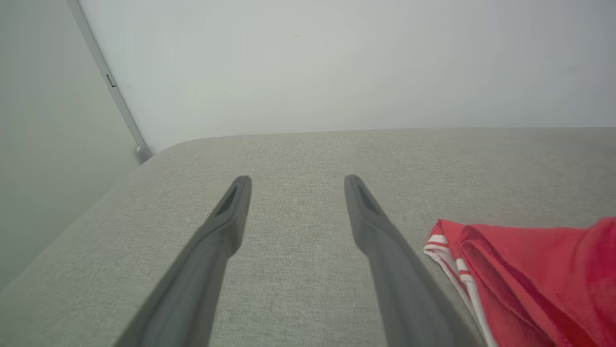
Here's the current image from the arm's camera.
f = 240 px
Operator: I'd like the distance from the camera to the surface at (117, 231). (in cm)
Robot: 28.1 cm.
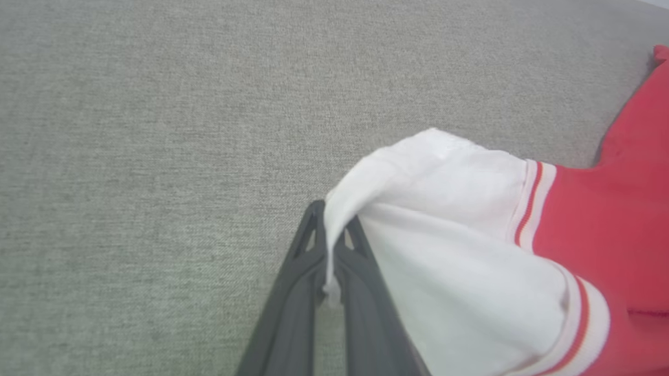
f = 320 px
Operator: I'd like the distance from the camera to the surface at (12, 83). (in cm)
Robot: 15.9 cm.
